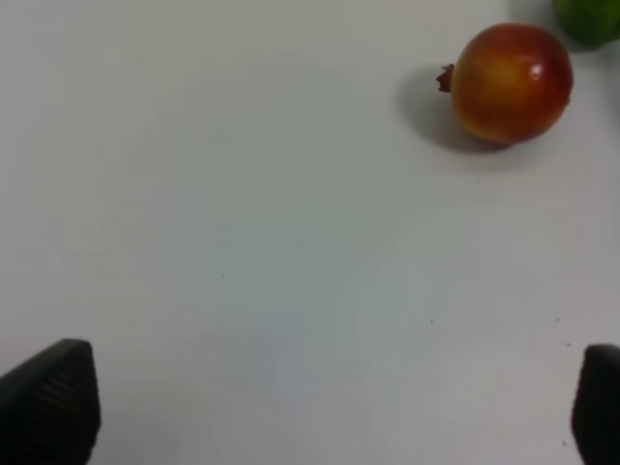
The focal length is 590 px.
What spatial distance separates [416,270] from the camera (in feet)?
1.294

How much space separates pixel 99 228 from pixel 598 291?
1.111 ft

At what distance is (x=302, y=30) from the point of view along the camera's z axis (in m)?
0.504

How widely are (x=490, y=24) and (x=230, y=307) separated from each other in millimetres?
323

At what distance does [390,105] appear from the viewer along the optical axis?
18.36 inches

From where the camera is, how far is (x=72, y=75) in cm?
48.9

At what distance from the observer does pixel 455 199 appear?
42.4cm

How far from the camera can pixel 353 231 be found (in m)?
0.413

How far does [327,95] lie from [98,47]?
201 mm

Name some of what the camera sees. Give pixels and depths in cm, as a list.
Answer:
- apple (511,84): 38.9 cm

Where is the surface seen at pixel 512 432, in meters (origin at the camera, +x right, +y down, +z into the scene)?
(0.115, 0.114, 0.334)

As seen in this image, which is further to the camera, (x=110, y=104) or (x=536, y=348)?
(x=110, y=104)

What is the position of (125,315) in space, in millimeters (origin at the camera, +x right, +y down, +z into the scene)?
(-120, 56, 386)

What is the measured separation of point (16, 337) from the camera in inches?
15.02

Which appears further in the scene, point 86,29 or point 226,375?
point 86,29

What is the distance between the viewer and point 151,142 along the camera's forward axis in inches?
17.89

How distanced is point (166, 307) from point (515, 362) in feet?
0.729
